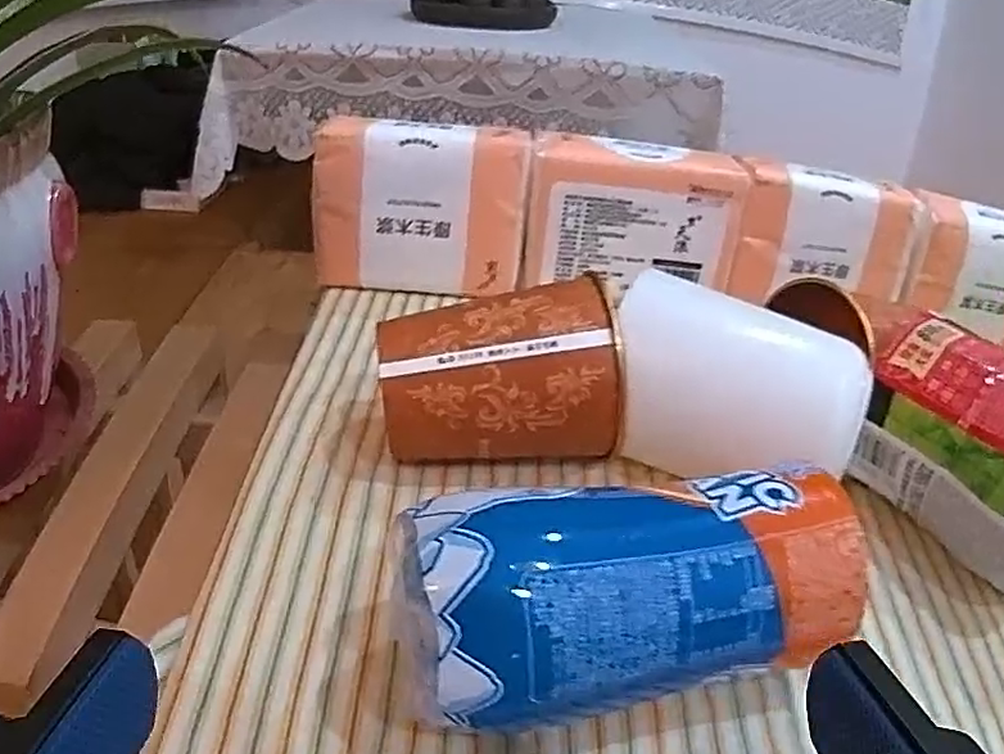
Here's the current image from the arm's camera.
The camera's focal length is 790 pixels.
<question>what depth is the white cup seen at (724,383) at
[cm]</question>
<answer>Estimated at 27.1 centimetres.</answer>
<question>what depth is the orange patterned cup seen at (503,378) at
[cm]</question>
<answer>Estimated at 28.0 centimetres.</answer>
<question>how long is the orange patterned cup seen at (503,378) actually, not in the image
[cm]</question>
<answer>I make the orange patterned cup seen at (503,378) about 8.5 centimetres.</answer>
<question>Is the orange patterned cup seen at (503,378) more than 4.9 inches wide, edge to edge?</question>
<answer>no</answer>
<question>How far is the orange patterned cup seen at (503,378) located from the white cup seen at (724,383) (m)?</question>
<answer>About 0.079 metres.</answer>
